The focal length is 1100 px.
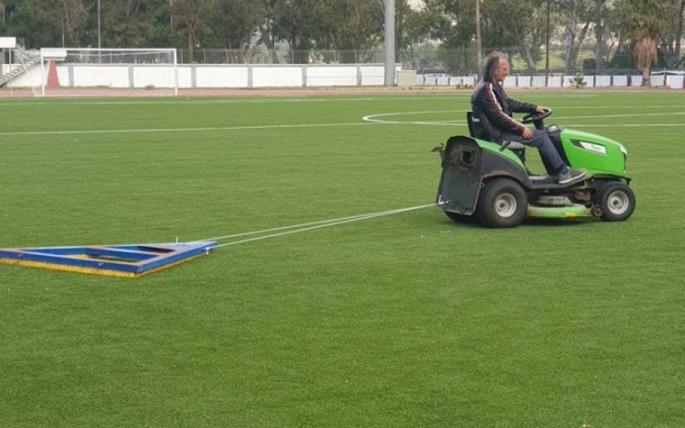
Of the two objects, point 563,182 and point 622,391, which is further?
point 563,182

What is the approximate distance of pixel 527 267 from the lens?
8.40 meters

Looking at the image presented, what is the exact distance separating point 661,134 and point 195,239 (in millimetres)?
15140

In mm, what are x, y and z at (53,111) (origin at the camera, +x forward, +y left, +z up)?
(34375, 9029, 3212)

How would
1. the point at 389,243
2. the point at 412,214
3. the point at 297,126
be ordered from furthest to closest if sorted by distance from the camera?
the point at 297,126, the point at 412,214, the point at 389,243

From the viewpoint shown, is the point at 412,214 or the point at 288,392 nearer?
the point at 288,392

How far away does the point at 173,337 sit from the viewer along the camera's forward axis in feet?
21.0

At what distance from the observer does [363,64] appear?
79.4 meters

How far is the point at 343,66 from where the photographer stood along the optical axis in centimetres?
7788

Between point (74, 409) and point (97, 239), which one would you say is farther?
point (97, 239)

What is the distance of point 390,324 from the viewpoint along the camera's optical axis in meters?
6.70

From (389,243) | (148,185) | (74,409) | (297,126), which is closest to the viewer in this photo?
(74,409)

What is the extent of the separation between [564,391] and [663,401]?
47 cm

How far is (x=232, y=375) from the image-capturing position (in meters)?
5.68

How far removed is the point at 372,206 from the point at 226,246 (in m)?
2.89

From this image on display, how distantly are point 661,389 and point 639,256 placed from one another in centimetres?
354

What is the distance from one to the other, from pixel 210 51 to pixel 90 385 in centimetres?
7494

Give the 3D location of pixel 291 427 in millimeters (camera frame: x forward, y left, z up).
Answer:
(4930, 230, -959)

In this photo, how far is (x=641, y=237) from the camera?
9.74 metres

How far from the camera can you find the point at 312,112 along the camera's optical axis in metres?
34.1

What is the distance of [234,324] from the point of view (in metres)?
6.73

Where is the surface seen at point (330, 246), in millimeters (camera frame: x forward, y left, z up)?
(9406, 101, -280)

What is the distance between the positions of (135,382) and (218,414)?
0.66 meters
